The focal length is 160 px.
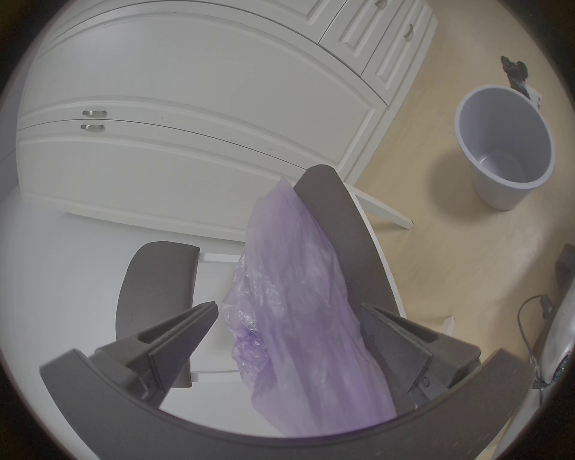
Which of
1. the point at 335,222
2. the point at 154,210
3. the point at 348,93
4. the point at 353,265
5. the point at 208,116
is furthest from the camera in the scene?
the point at 154,210

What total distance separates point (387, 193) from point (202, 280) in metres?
0.882

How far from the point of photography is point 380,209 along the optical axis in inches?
12.73

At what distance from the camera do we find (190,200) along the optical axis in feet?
1.631

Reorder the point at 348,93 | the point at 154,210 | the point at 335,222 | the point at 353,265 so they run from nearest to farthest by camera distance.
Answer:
the point at 353,265
the point at 335,222
the point at 348,93
the point at 154,210

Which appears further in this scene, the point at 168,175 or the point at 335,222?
the point at 168,175

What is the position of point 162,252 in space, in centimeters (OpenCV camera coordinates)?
(-35.5, 6.2, 36.5)

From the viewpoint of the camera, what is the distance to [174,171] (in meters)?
0.415

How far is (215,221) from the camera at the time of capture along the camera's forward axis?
0.586 meters

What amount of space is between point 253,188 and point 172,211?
1.049 feet

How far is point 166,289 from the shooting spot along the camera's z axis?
32.3 centimetres

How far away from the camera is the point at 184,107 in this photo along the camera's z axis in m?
0.312

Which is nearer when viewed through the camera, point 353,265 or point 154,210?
point 353,265

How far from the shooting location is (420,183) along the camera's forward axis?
1.372 ft

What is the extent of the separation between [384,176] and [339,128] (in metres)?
0.262

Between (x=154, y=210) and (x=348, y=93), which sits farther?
(x=154, y=210)

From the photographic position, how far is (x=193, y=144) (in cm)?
38.8

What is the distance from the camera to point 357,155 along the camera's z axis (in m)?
0.576

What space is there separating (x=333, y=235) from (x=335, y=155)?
50.2cm

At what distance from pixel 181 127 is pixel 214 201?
0.897ft

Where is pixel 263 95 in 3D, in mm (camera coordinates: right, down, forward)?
(-68, -392, 357)

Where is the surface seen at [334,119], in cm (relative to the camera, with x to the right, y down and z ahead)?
(16.4, -38.8, 45.8)

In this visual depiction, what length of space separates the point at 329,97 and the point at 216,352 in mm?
1006
